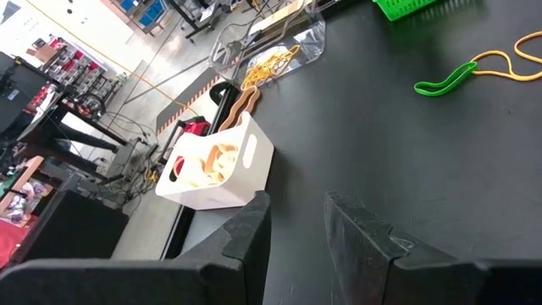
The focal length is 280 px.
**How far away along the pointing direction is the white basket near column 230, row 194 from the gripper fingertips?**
The white basket near column 230, row 194: 269 millimetres.

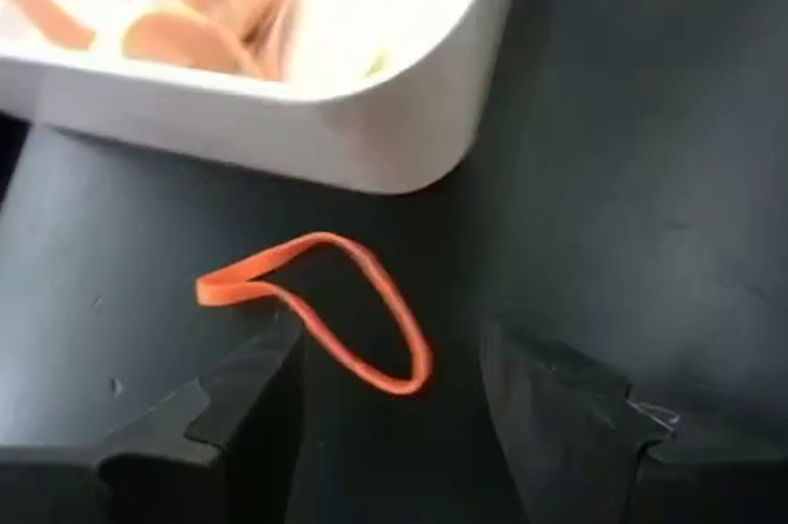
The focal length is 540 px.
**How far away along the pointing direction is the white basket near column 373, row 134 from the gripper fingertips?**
The white basket near column 373, row 134: 7 millimetres.

